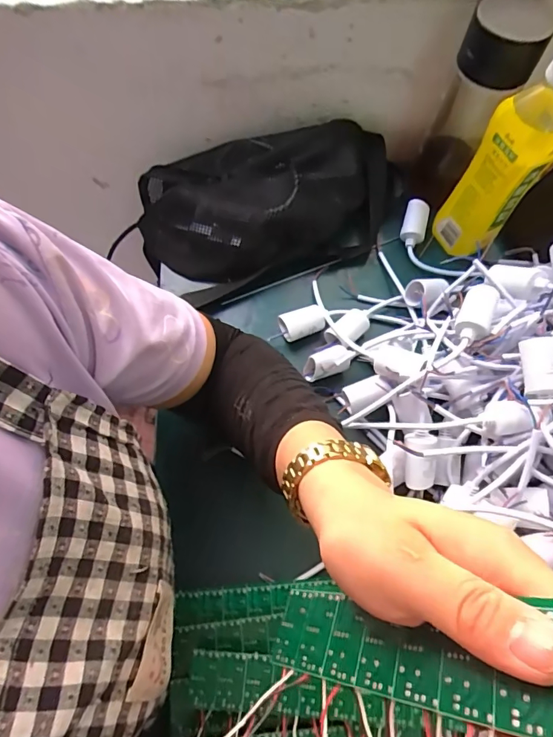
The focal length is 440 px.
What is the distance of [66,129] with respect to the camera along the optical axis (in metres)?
0.537

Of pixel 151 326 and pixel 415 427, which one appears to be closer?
pixel 151 326

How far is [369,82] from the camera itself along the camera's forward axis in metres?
0.495

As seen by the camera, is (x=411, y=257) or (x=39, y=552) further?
(x=411, y=257)

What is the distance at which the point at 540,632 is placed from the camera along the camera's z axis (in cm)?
12.8

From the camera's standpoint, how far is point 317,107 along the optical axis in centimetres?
52.4

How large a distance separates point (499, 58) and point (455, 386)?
0.299 meters

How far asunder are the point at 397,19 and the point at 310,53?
89mm

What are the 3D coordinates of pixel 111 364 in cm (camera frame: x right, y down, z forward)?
(-10.1, -0.2, 27.3)

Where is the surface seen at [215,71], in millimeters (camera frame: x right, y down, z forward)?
(-65, -317, 474)

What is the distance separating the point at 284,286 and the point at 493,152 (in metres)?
0.243

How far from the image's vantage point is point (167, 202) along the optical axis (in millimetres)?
516

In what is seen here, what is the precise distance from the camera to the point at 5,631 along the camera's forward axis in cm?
20.6

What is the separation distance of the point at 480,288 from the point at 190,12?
14.65 inches

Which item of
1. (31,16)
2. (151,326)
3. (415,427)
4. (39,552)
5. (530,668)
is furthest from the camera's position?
(31,16)

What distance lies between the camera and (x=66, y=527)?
22.5cm

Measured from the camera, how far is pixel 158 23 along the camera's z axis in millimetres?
424

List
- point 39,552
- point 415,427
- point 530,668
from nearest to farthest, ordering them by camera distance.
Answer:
point 530,668, point 39,552, point 415,427

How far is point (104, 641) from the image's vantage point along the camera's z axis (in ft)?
0.765

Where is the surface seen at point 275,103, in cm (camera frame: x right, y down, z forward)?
(-0.1, -31.0, 51.8)

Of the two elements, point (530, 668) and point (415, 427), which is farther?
point (415, 427)

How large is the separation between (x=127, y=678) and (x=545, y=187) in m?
0.606

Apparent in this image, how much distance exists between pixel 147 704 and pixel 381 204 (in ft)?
1.752
